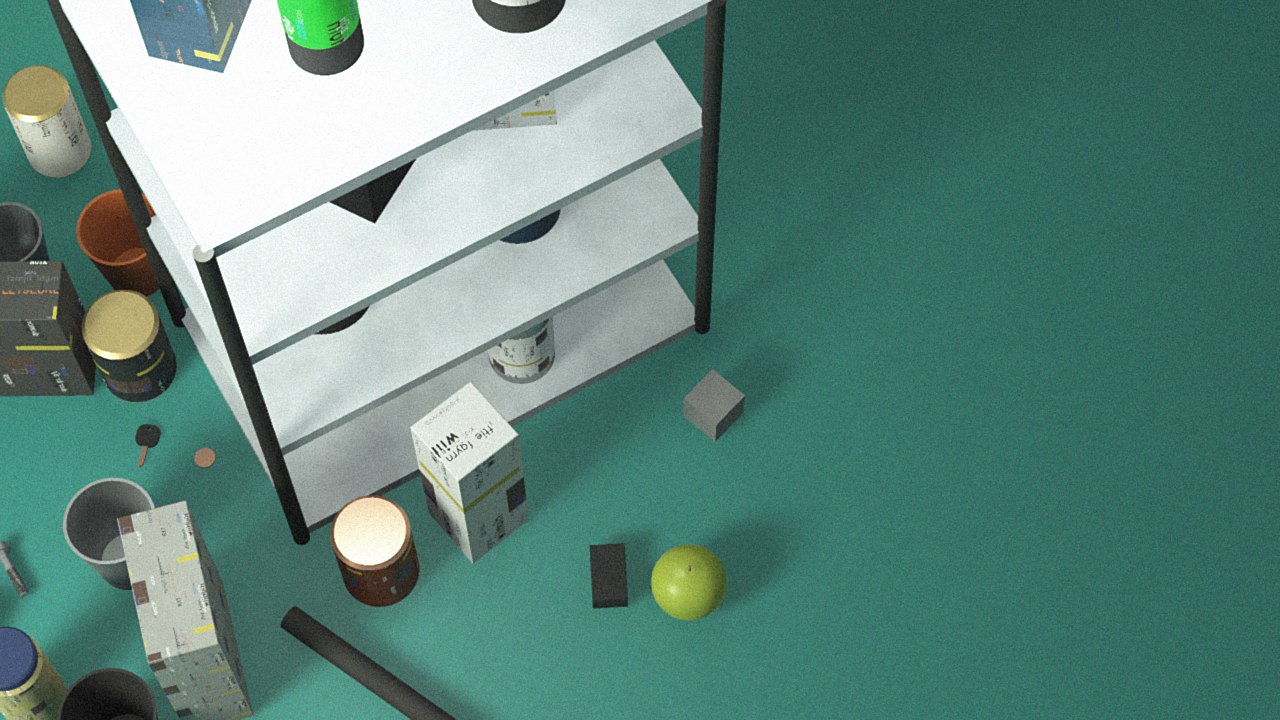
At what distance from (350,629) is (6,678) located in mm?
331

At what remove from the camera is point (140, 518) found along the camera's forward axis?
2246 mm

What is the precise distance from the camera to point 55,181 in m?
2.63

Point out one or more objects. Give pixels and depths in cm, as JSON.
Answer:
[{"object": "bolt", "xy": [12, 570], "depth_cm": 243.9}, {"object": "coin", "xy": [204, 458], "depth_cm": 249.9}]

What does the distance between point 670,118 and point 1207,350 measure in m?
0.68

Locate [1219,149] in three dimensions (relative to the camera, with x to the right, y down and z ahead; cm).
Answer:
(60.1, -21.8, 264.3)

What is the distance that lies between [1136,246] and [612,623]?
2.188 ft

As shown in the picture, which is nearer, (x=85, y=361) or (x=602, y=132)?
(x=602, y=132)

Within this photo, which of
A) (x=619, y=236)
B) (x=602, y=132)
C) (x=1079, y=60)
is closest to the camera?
(x=602, y=132)

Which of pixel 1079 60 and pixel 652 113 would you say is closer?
pixel 652 113

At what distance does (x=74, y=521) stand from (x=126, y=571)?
67 millimetres

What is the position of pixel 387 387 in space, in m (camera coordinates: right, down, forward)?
(-0.228, 0.025, 2.300)

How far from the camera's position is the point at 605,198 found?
7.811 feet

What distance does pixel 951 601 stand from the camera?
95.93 inches

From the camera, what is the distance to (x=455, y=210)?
215.5 centimetres

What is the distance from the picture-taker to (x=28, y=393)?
252.3cm

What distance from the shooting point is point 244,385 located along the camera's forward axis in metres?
2.12

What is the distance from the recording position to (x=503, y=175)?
216.9 cm
